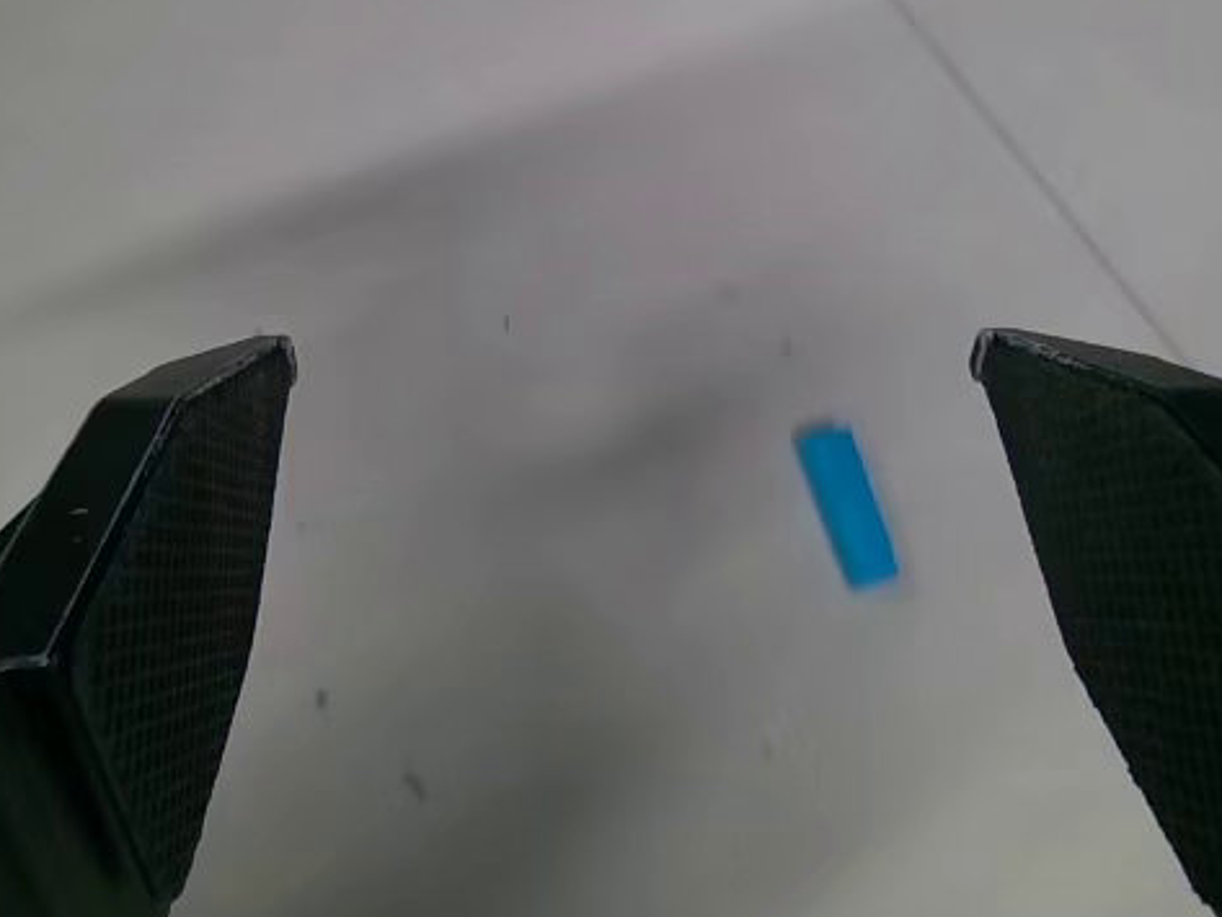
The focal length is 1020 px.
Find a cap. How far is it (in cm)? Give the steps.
Pixel: (848, 502)
Edge pixels: (817, 423), (879, 587)
Size in pixels = sqrt((879 - 817)^2 + (587 - 423)^2) = 175 px
Actual size ≈ 3.6 cm
Distance = focal length * actual size / size in pixels = 1020 * 3.6 / 175 = 21.0 cm
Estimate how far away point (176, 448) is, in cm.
7.4
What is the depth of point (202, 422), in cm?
7.9
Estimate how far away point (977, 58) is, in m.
0.30
